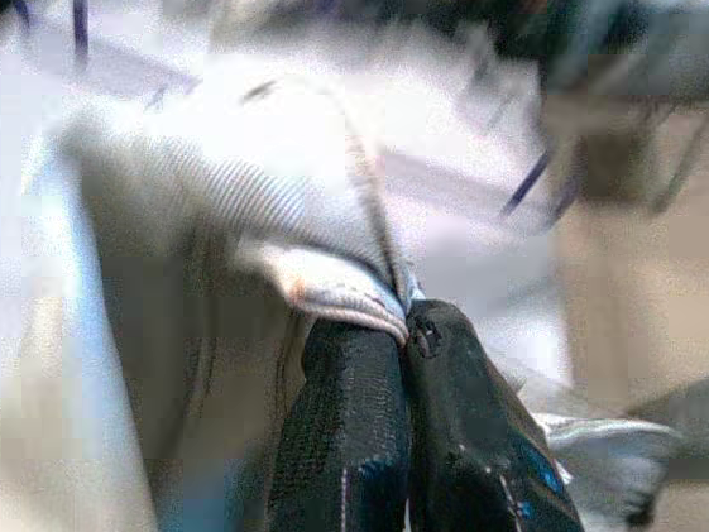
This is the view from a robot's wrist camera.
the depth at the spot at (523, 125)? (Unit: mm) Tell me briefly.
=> 454 mm or so.
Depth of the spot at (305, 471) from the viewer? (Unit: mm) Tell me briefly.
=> 57 mm, roughly.
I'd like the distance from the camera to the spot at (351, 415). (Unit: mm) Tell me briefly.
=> It's roughly 60 mm from the lens.
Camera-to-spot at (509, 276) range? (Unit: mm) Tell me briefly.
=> The spot at (509, 276) sits about 360 mm away.
